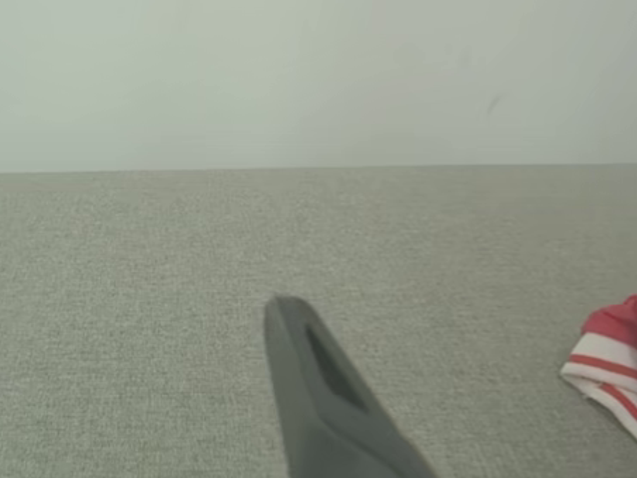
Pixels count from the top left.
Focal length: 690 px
Operator: The point at 453,244 is how far from the camera, in cm? Roughly is fine. Write numbers in words.
Robot: thirty-nine centimetres
Operator: Report the depth difference of the point at 330,308 with respect to the point at 14,464. In cm, please. Roughly is fine. Write numbers in words.
Robot: ten centimetres
Operator: How far from the point at 557,237 is the point at 330,308, in cm? Roughly is fine. Write numbers in words.
Robot: fourteen centimetres
Operator: Which is farther from the spot the photo was taken from, the point at 510,325 or the point at 400,93?
Robot: the point at 400,93
Operator: How far off is the point at 126,68 from the point at 510,325, in cm? Roughly is fine. Write numbers in words.
Robot: forty-two centimetres
Operator: How far is the point at 557,237 from where the picture was taken, in cm? Roughly is fine. Write numbers in words.
Robot: forty centimetres
Operator: How much distance separates the camera from the point at 126,68, in cm? Roughly is fine. Write numbers in words.
Robot: sixty centimetres
Operator: need distance the point at 453,244 to the point at 14,464
In cm, please. Roughly is fine. Write numbers in words.
Robot: twenty-five centimetres
